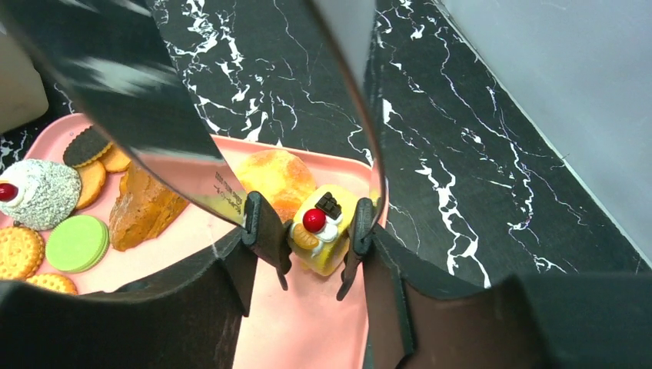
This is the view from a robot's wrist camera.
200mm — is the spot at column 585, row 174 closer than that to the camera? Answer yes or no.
no
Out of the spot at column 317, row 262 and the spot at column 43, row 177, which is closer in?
the spot at column 317, row 262
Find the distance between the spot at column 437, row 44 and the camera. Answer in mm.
334mm
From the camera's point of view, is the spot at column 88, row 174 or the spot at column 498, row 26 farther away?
the spot at column 498, row 26
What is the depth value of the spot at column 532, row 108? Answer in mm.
307mm
